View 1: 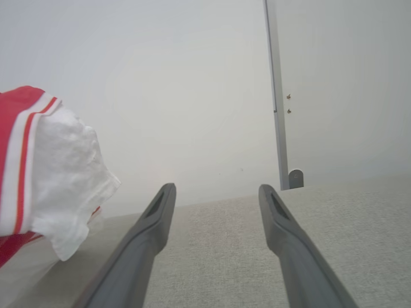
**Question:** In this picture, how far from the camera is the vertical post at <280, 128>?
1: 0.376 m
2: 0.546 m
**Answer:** 2

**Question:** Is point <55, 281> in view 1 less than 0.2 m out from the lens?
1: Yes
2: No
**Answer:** 2

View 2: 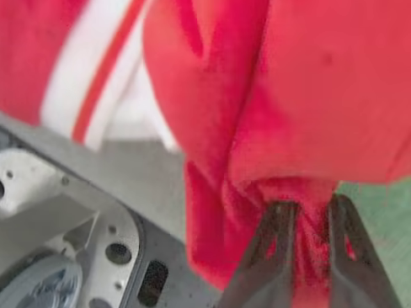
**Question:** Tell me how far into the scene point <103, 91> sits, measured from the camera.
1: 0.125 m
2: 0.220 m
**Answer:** 1

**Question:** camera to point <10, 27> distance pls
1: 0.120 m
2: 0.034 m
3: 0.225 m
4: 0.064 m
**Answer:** 1

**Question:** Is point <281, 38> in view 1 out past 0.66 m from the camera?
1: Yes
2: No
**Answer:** 2

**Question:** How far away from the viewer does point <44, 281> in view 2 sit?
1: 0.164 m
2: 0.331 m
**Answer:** 2

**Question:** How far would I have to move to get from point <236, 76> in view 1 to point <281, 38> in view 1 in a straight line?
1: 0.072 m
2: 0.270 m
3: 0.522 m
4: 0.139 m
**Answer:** 4

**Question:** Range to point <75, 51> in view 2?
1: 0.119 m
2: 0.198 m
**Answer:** 1

